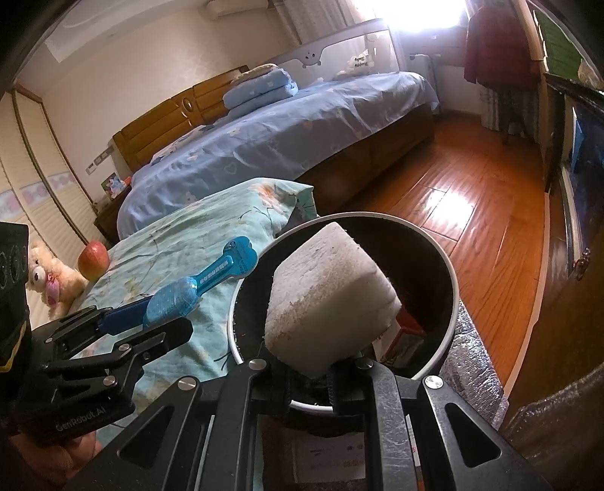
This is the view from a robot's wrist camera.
What's farther from the viewpoint: the white foam block at 328,298 or the blue pack at 204,283?
The blue pack.
Which one is more in the foreground, the spot at pixel 169,152 or the spot at pixel 270,346?
The spot at pixel 270,346.
When you look at this photo, can you tell me which of the two, the spot at pixel 263,66 or the spot at pixel 222,241, is positioned farther away from the camera that took it?
The spot at pixel 263,66.
